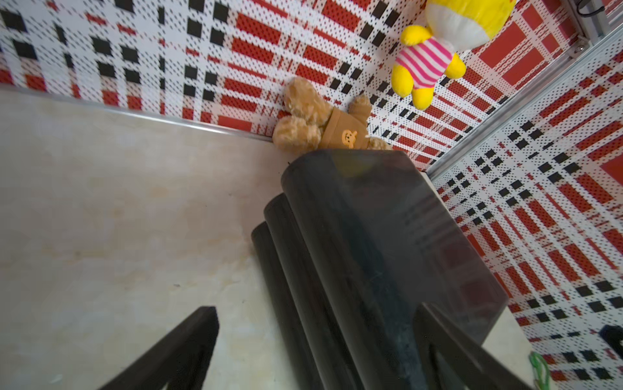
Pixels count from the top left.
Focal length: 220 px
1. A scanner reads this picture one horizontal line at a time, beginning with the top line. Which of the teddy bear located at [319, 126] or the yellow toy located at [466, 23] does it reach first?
the yellow toy
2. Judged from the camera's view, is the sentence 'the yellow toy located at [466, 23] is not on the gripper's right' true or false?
false
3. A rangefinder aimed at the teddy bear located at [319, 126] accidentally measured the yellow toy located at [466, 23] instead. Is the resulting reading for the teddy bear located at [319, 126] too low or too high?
too low
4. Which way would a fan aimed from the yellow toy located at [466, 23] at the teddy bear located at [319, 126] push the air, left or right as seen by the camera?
left
